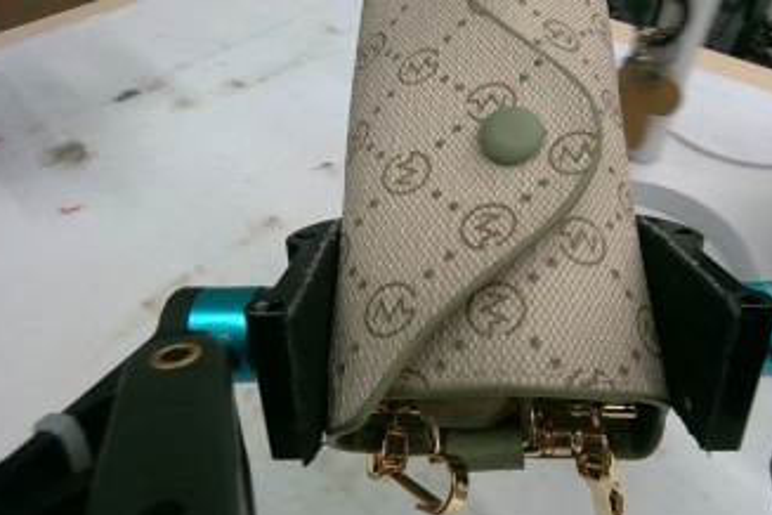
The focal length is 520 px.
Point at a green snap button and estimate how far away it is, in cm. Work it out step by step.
Location: (513, 131)
Edges: (478, 135), (544, 135)
Size in pixels = 544 − 478 = 66 px
True size ≈ 1.2 cm
Depth = focal length × true size / size in pixels = 520 × 1.2 / 66 = 9.5 cm
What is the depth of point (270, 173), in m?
0.289
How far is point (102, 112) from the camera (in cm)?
33.4
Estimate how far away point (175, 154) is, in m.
0.303
